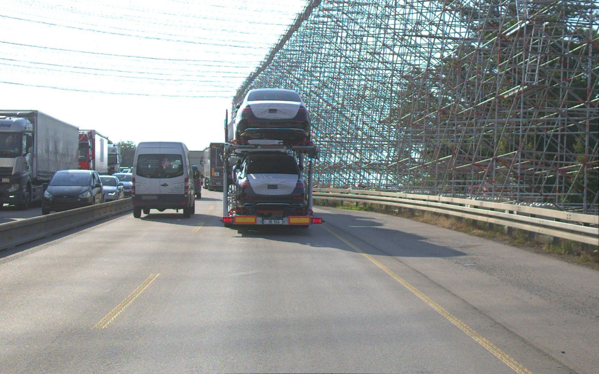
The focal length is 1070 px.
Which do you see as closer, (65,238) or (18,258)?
(18,258)

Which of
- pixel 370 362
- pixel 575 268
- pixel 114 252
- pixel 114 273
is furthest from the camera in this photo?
pixel 114 252

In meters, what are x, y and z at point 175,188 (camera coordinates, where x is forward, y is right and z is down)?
(35.53, -4.07, 0.17)

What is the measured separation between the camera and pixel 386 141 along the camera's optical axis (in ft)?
196

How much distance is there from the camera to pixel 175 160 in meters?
35.6

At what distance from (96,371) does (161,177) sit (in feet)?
89.3

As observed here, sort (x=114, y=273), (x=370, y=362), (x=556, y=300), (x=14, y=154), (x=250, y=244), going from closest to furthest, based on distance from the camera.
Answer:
(x=370, y=362) < (x=556, y=300) < (x=114, y=273) < (x=250, y=244) < (x=14, y=154)

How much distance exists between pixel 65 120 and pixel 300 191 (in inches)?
1031

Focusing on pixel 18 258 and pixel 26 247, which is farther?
pixel 26 247

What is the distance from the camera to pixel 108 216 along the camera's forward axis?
1365 inches

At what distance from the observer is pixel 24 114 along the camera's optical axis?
4365 cm

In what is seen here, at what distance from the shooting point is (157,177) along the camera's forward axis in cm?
3548

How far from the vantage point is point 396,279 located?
54.3 ft

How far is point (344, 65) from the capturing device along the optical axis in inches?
2862

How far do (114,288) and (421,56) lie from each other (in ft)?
149

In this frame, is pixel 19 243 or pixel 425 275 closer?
pixel 425 275

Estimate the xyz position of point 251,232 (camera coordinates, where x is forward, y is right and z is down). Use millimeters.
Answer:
(26582, -1137, 1226)

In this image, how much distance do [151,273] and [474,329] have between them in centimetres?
686

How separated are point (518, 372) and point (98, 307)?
5.51 meters

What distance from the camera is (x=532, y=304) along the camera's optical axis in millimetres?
13433

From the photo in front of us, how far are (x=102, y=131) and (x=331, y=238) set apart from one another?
128 feet

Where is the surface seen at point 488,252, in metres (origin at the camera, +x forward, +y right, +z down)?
(22.46, 4.02, 1.45)

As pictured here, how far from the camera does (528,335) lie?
10741 mm
